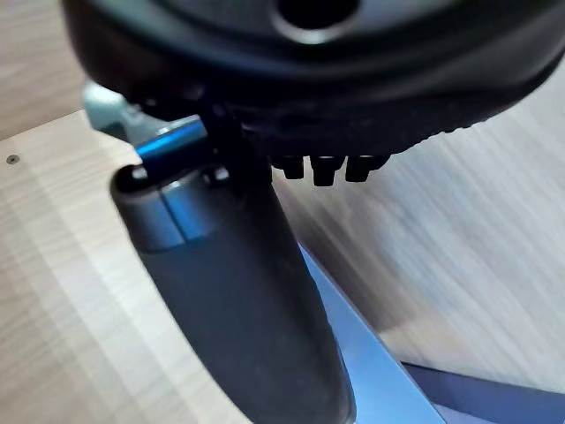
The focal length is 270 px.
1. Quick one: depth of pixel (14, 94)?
Its depth is about 286 mm.
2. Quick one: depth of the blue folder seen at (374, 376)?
Its depth is about 195 mm.
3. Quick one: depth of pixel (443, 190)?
Its depth is about 170 mm.
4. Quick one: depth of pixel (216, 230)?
Its depth is about 54 mm.
